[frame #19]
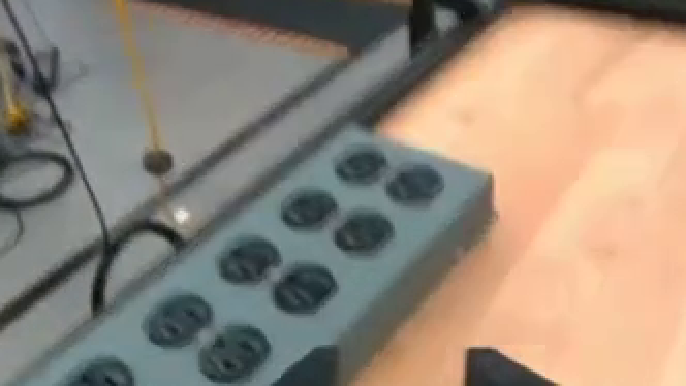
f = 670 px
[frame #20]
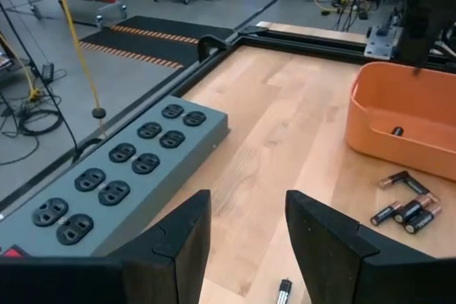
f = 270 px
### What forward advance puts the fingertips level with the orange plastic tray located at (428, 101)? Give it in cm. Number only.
31.0

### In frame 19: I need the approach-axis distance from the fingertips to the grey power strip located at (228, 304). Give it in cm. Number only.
21.4

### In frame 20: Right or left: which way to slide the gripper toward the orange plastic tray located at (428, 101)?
right

